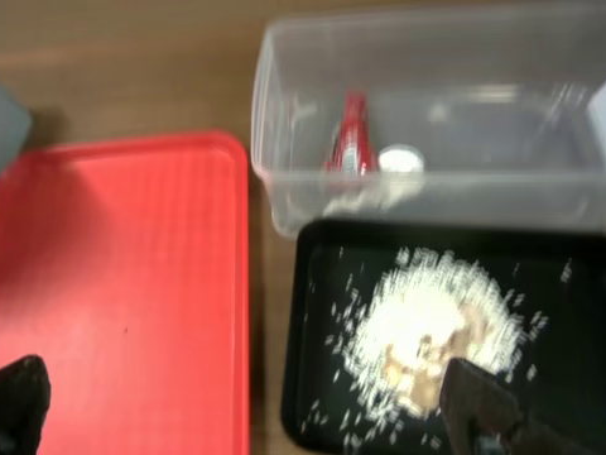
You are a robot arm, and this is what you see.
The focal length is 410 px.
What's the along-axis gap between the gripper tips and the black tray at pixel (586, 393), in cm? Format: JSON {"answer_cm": 15.0}
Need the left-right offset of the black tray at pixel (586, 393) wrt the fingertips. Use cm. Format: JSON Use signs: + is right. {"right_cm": 25.0}
